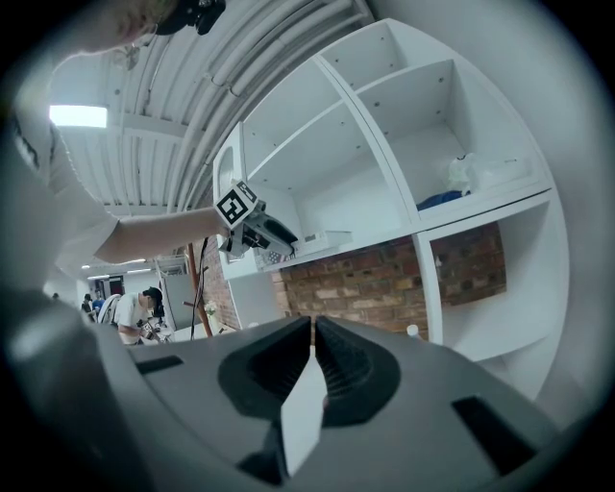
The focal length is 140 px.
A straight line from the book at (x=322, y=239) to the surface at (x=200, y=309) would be 84 centimeters long.
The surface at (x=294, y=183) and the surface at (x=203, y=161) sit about 152 centimeters from each other.
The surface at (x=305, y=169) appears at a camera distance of 48 centimeters.
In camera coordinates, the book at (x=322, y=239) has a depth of 29 centimeters.
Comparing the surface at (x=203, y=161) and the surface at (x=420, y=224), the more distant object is the surface at (x=203, y=161).
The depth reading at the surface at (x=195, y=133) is 107 centimeters.
